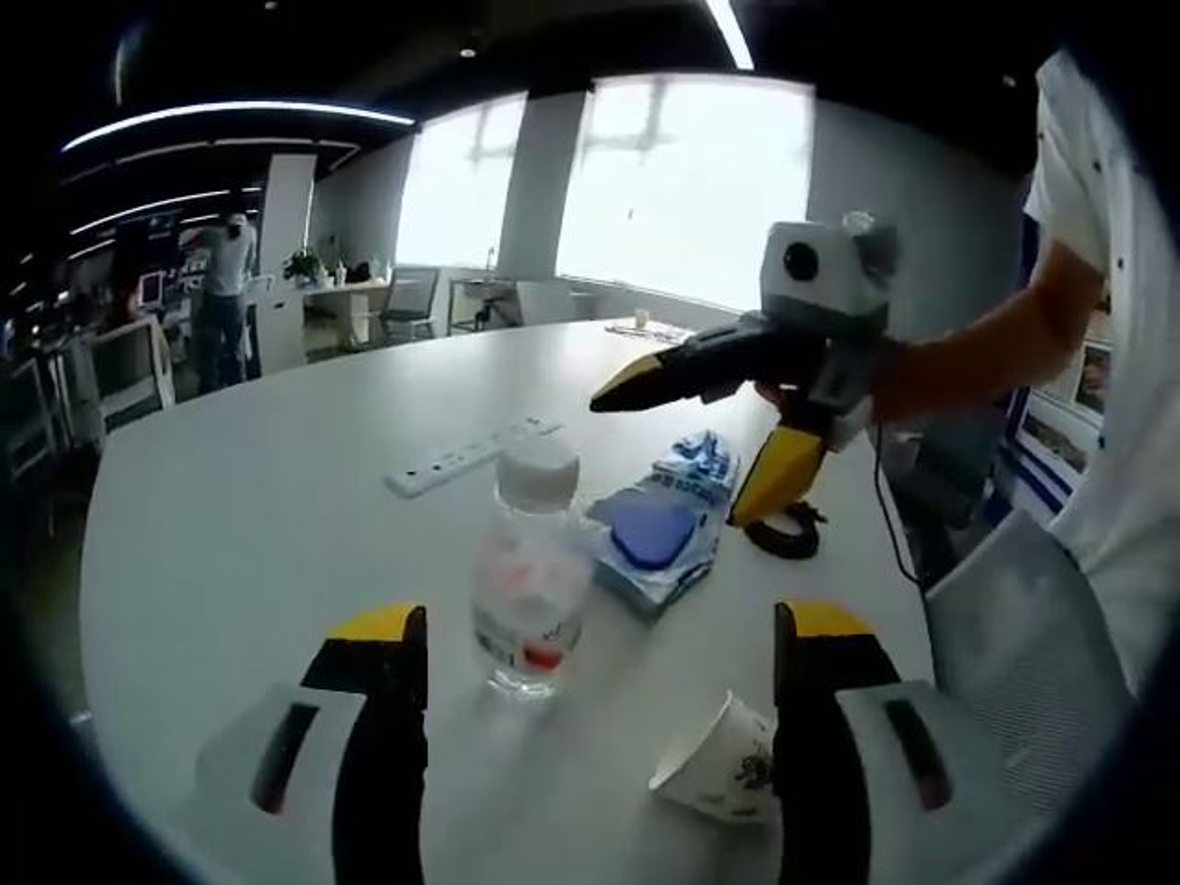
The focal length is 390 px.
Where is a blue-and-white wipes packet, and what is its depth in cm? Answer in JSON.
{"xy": [657, 530], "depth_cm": 38.9}
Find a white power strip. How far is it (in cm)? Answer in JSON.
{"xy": [445, 465], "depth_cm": 45.1}
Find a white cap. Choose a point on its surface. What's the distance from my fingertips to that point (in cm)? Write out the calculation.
Where the fingertips would meet: pixel (594, 588), depth: about 12.4 cm
White cap: pixel (539, 465), depth: about 14.0 cm
Ahead = object depth - fingertip depth = 14.0 - 12.4 = 1.6 cm
Right of the fingertips: about -2.0 cm
Down from the fingertips: about -4.1 cm
Total distance = sqrt(ahead^2 + right^2 + down^2) = sqrt(1.6^2 + (-2.0)^2 + (-4.1)^2) = 4.8 cm
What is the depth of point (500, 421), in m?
0.595
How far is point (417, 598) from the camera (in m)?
0.267
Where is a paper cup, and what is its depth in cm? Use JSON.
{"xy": [697, 766], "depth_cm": 13.4}
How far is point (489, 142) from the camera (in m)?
2.825
